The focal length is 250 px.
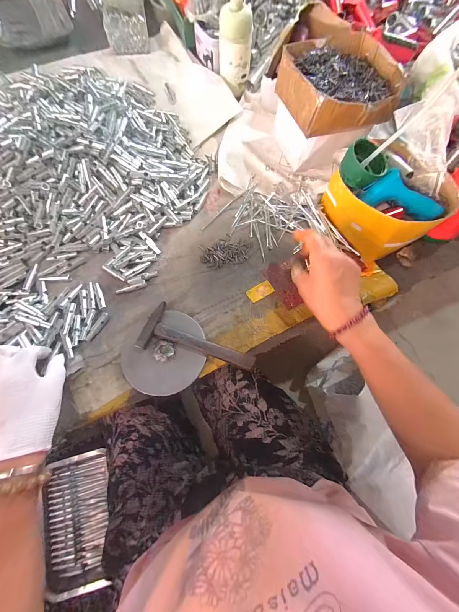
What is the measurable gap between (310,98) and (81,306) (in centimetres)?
49.1

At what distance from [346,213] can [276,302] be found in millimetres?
192

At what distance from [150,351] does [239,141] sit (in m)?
0.488

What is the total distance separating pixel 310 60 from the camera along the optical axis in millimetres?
430

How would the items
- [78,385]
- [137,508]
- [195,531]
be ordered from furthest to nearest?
[137,508], [78,385], [195,531]

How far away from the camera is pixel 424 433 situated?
0.303 metres

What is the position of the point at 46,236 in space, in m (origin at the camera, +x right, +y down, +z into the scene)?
(-0.328, -0.124, 0.444)

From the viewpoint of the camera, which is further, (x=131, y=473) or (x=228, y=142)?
(x=228, y=142)

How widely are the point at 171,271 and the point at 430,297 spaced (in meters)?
1.232

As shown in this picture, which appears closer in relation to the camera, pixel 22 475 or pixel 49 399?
pixel 22 475

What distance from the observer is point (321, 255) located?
0.326m

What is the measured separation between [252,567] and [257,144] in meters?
0.687

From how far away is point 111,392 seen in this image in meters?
0.367

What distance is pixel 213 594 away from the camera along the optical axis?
0.223m

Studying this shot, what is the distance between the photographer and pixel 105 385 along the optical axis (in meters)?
0.368

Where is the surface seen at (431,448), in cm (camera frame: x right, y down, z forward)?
(24.5, 17.2, 30.0)

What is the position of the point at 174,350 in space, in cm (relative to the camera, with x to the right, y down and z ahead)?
(-8.5, 6.9, 38.0)

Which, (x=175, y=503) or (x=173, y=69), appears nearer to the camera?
(x=175, y=503)

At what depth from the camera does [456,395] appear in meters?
1.119

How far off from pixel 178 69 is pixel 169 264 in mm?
528

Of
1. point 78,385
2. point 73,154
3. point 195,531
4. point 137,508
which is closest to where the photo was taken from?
point 195,531

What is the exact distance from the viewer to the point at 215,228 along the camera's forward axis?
0.479 meters

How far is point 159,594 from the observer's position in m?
0.250
